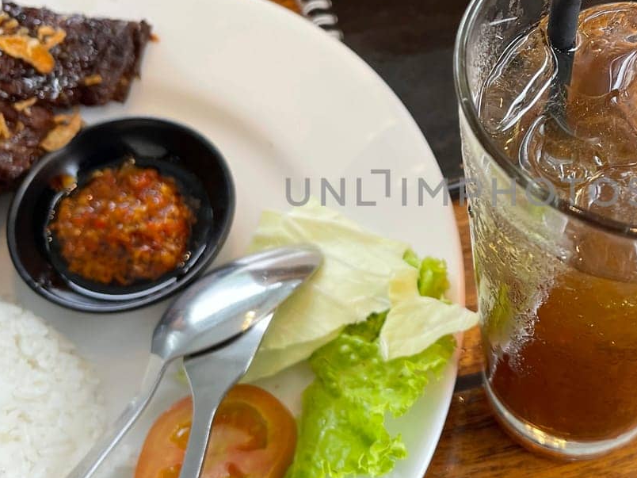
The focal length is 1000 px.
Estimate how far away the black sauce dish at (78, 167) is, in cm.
33.8
